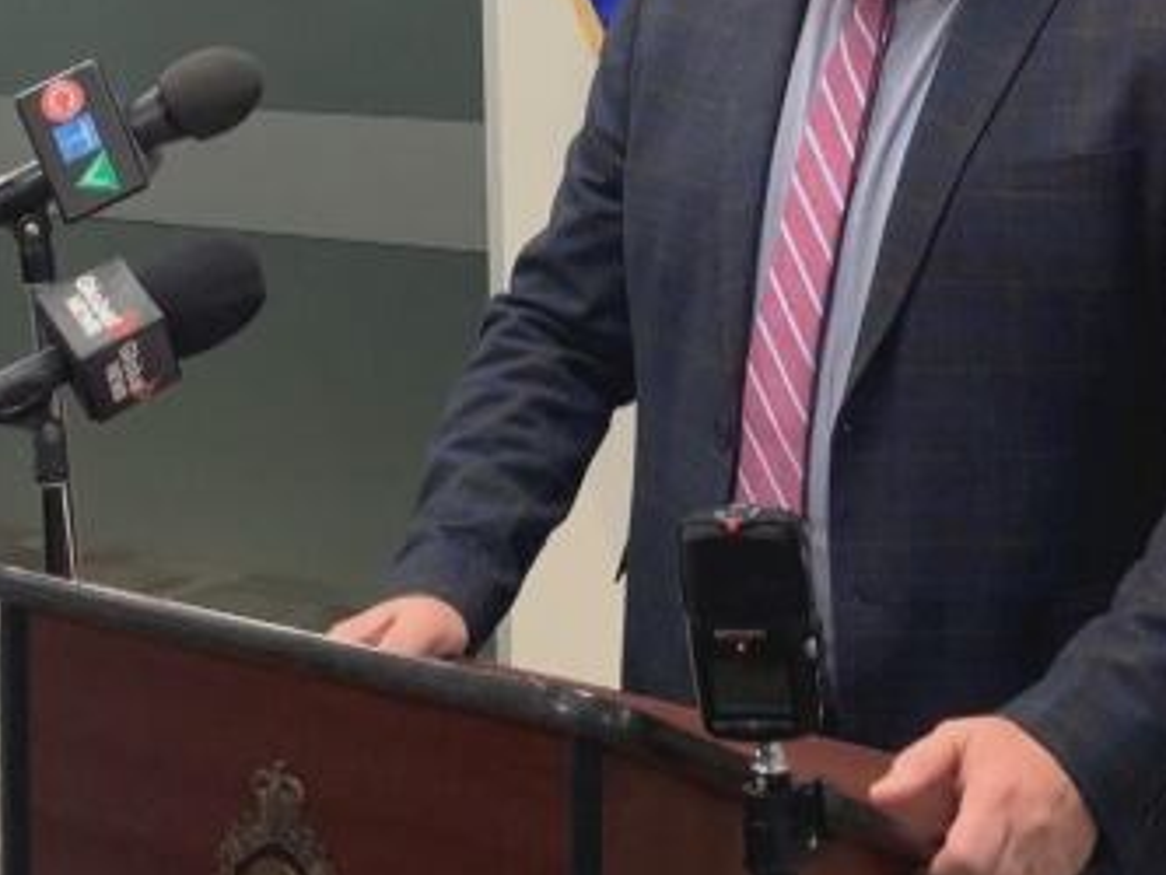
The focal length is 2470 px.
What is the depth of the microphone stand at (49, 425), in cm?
162.9
